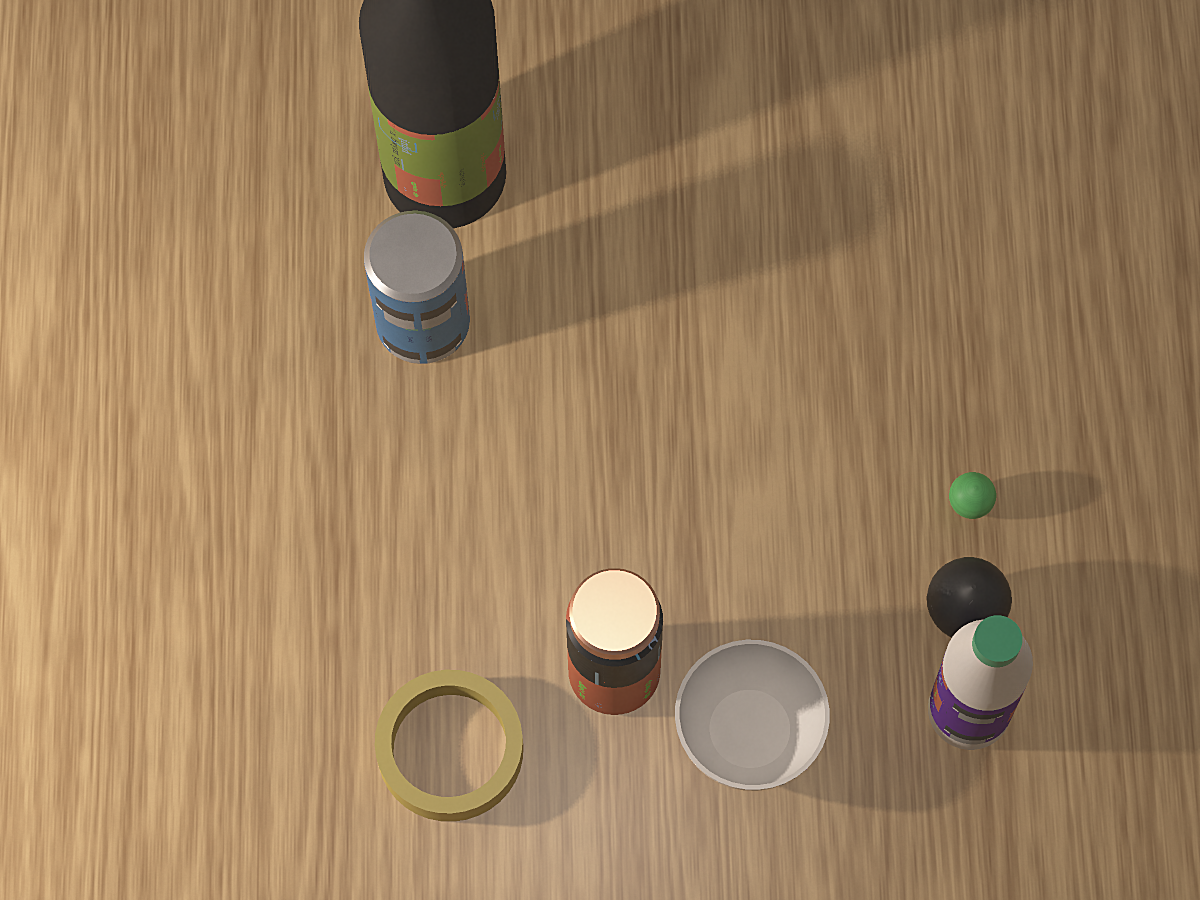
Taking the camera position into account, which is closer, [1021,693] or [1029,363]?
[1021,693]

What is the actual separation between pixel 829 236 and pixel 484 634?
0.379 metres

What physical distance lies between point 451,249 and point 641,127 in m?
0.230

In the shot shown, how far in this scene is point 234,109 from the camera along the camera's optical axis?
227.7cm

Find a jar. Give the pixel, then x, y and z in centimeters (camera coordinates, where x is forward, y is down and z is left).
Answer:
(614, 641), at (199.2, 12.0, -0.9)

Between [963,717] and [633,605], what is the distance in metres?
0.232

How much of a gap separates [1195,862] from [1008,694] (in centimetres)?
20.0

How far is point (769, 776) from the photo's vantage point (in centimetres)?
209.5

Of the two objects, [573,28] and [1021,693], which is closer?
[1021,693]

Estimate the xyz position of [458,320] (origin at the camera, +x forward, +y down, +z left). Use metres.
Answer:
(2.169, -0.089, 0.097)

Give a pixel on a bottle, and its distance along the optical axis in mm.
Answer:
(980, 683), 1993 mm

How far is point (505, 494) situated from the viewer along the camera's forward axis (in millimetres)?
2178

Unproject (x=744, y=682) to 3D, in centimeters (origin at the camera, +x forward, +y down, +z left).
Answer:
(212.4, 15.6, -9.7)

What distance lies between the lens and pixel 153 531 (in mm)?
2170

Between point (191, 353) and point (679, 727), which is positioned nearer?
point (679, 727)

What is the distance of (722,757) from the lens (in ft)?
6.923

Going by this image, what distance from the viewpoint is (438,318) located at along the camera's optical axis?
2.137 meters

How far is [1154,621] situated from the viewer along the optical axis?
2.146 meters

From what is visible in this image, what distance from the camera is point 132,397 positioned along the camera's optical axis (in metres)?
2.203
